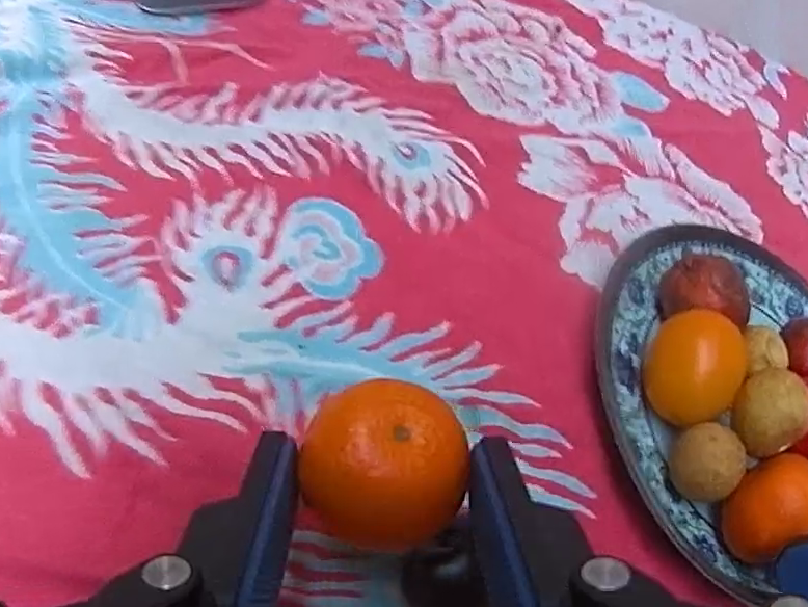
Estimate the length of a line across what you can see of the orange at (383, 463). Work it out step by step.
Real span ≈ 3.3 cm
Edge pixels: (377, 549), (389, 381)
Apparent span = √((389 - 377)² + (549 - 381)²) = 168 px
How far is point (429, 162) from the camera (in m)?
0.22
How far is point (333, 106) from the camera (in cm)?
22.8
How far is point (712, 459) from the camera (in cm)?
15.2
